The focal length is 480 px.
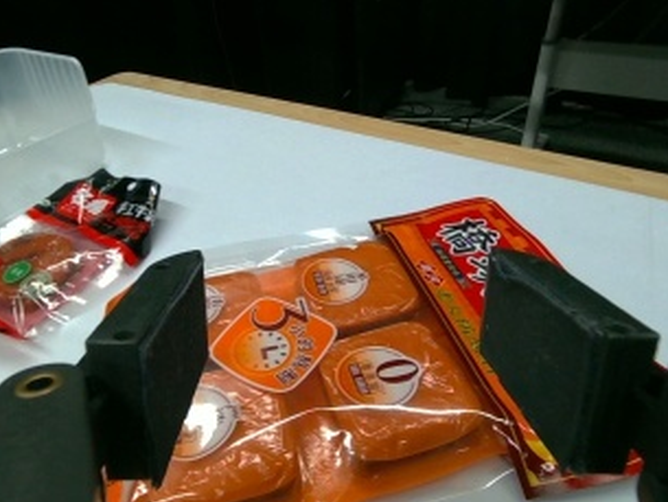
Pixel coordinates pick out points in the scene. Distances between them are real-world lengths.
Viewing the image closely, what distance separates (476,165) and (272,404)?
27.1 centimetres

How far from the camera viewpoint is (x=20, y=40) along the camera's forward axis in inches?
46.78

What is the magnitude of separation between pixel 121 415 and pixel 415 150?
0.38m

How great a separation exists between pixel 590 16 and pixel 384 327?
1.78 metres

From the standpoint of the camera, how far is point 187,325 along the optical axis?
83 millimetres

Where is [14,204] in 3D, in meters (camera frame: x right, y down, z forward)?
(-0.255, -0.037, 0.362)

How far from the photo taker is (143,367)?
6.5 cm

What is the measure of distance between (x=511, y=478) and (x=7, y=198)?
387 millimetres

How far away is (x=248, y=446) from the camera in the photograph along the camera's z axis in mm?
187

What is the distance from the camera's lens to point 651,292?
0.27 metres

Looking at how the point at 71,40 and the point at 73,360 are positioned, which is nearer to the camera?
the point at 73,360

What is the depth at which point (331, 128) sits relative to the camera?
18.15 inches

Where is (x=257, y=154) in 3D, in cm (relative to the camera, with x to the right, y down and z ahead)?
(-7.0, -8.7, 42.8)

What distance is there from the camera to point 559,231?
1.042 feet

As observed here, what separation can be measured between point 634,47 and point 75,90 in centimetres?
155.7

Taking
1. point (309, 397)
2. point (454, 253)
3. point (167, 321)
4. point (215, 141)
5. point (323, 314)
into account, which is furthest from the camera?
point (215, 141)

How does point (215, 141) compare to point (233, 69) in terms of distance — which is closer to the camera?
point (215, 141)

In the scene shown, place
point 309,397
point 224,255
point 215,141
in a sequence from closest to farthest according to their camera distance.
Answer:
point 309,397
point 224,255
point 215,141

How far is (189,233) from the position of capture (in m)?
0.34

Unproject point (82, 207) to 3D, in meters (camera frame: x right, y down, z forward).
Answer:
(-0.190, -0.033, 0.347)

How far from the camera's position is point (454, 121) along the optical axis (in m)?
1.96

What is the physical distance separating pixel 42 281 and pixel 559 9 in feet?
5.17

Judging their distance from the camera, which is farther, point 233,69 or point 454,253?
point 233,69
